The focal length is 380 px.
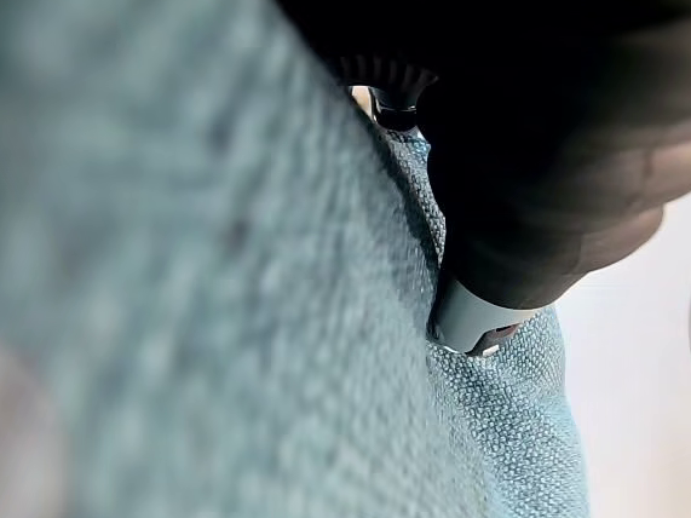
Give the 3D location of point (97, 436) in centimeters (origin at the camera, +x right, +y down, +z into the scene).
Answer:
(-2.2, 1.6, 3.3)

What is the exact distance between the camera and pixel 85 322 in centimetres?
3.5

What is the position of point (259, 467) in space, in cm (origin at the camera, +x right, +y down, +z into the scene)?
(-0.9, 2.3, 4.1)

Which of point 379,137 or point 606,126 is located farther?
point 379,137

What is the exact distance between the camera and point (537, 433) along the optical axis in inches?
4.19

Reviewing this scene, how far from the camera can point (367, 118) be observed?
0.236ft

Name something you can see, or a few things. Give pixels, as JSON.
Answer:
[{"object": "teal fabric", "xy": [205, 332]}]

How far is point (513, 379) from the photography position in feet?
0.353

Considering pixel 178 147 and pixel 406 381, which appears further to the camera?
pixel 406 381

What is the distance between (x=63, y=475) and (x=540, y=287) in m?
0.072

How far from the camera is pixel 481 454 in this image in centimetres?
10.0

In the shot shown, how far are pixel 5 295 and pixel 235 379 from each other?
0.021 metres

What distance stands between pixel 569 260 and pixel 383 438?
0.044 meters

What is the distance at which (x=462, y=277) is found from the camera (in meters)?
0.076

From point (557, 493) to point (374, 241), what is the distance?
0.348 feet

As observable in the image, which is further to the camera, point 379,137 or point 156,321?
point 379,137

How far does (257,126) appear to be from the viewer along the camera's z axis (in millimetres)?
47

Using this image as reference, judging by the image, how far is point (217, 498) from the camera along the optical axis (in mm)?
36
